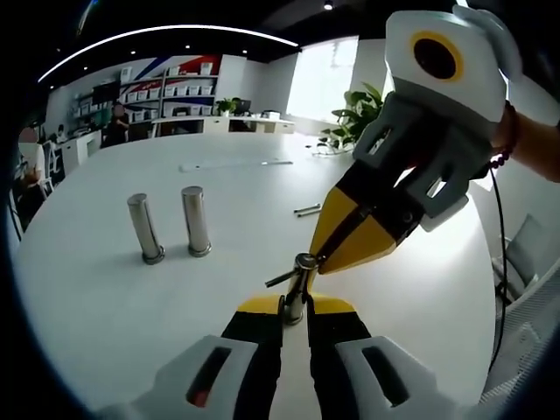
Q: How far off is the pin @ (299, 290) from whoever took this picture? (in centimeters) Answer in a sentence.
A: The distance from the camera to the pin @ (299, 290) is 10.6 centimeters.
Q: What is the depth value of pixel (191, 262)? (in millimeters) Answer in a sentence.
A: Seen from the camera, pixel (191, 262) lies at a depth of 153 millimeters.
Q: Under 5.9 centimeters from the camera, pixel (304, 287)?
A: Nope
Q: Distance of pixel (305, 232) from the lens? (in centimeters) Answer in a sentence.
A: In this image, the depth of pixel (305, 232) is roughly 23.0 centimeters.
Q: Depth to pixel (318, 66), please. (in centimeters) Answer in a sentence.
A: In camera coordinates, pixel (318, 66) has a depth of 303.0 centimeters.
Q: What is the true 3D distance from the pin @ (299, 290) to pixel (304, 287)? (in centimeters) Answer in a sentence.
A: From the pin @ (299, 290) to pixel (304, 287) it is 0.4 centimeters.
